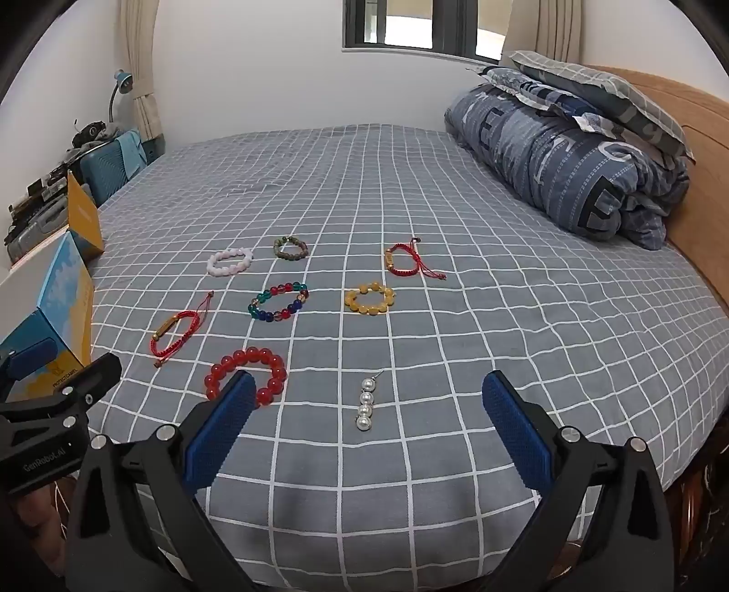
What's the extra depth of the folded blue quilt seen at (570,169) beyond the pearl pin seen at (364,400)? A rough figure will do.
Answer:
208 millimeters.
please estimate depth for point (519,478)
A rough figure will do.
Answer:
160 millimeters.
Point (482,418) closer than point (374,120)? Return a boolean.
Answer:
True
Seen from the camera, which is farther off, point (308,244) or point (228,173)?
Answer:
Point (228,173).
